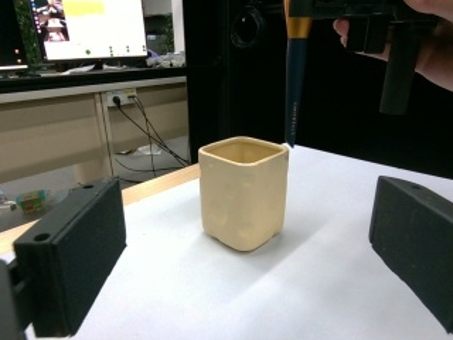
- Suppose a gust pushed the cream square cup leftward in the camera's view. Would that bring it nearer to the wall socket side to side?
- Yes
- If you removed whichever of the wall socket or the cream square cup is further right in the image, which would remain?
- The wall socket
